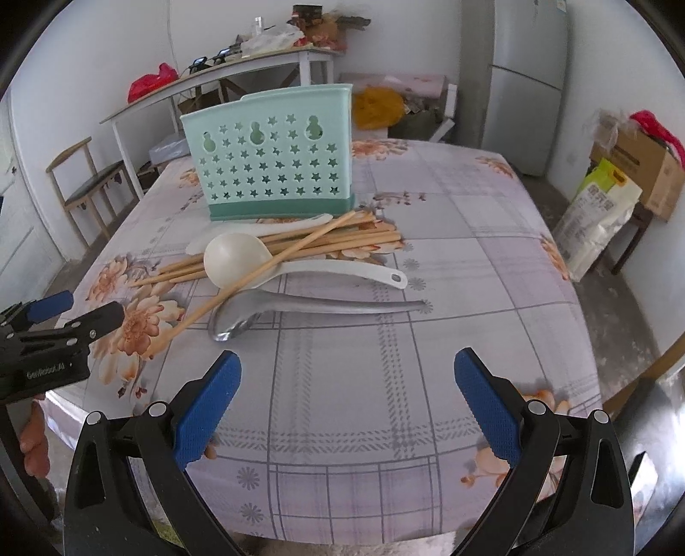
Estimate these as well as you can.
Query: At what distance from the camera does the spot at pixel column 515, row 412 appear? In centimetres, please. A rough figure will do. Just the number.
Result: 6
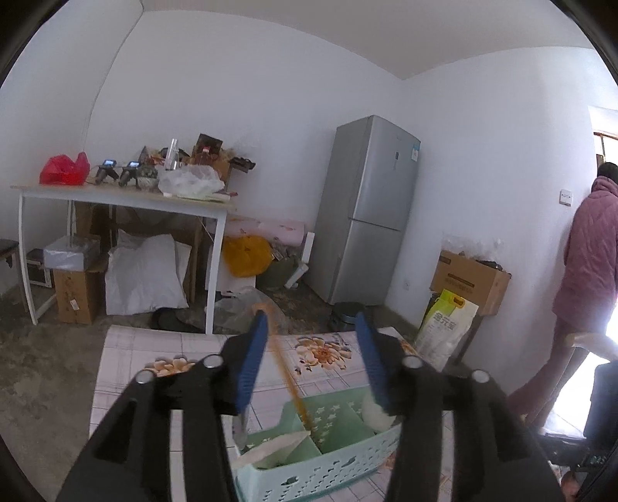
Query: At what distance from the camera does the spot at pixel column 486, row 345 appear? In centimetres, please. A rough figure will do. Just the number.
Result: 117
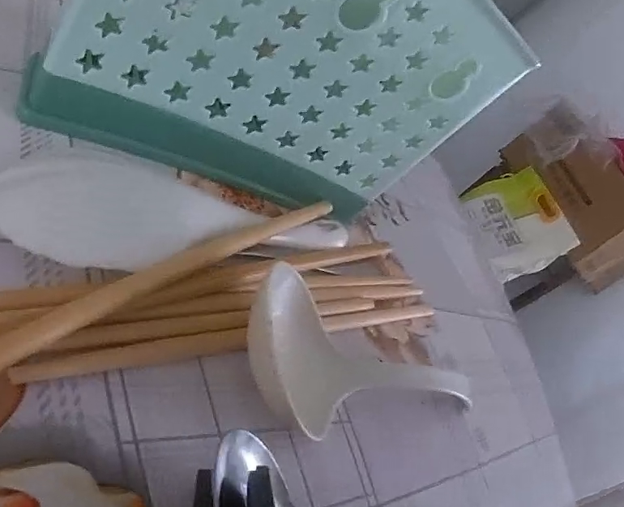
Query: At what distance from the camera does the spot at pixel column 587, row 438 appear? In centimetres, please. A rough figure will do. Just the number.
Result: 126
